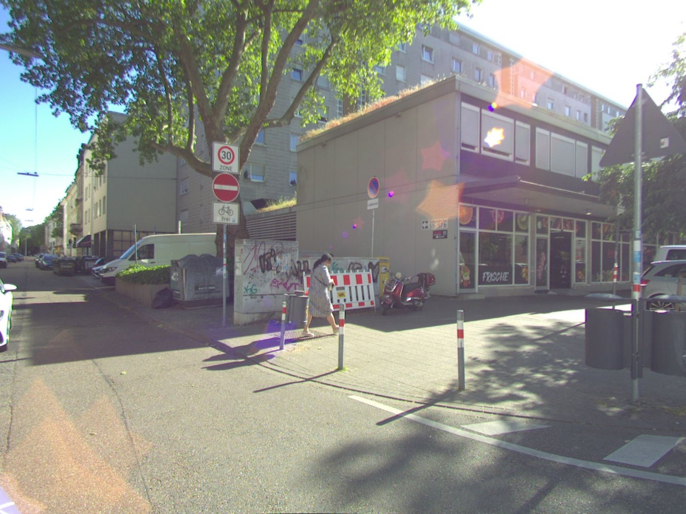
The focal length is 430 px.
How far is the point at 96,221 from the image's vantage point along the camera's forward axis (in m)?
41.6

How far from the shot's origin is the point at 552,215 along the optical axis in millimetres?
18130

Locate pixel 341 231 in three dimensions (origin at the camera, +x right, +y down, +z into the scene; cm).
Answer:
(-11, -113, 1919)

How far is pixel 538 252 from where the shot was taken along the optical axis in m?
17.3

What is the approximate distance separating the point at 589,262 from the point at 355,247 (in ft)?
34.1

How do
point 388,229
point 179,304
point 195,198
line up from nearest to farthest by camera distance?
1. point 179,304
2. point 388,229
3. point 195,198

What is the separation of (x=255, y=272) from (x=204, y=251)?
44.6 feet

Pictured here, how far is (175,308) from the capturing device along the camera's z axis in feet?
44.9

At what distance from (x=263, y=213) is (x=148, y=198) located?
17.6m

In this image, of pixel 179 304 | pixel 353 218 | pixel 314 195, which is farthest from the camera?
pixel 314 195

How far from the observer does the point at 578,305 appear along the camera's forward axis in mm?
15124

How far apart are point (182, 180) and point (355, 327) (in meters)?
33.2

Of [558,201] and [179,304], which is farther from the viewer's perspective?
[558,201]

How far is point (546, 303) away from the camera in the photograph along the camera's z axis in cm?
1520

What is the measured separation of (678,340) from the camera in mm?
4351

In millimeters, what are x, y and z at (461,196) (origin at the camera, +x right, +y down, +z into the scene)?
(3884, -1921, 14410)

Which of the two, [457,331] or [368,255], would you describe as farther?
[368,255]

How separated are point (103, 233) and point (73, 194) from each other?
3392 cm

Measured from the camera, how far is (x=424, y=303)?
36.1 feet

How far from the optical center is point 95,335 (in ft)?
30.4

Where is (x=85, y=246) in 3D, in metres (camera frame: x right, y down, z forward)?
(-28.07, -1.05, 44.61)

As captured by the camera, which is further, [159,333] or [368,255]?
[368,255]

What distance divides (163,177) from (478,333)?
36.7 metres
